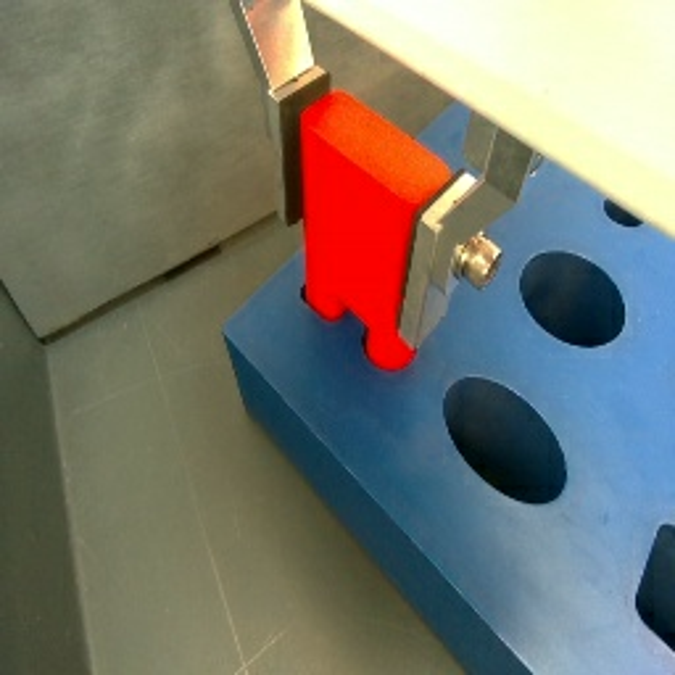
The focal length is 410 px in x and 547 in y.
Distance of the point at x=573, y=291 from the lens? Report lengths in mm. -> 202 mm.
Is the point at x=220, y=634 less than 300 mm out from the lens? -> Yes.
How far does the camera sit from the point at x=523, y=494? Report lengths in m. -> 0.178 m.
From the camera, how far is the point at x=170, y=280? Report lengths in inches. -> 10.5 in.
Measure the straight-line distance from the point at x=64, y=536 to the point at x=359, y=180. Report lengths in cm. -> 17.6 cm.
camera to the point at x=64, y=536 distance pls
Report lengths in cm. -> 18.6 cm.
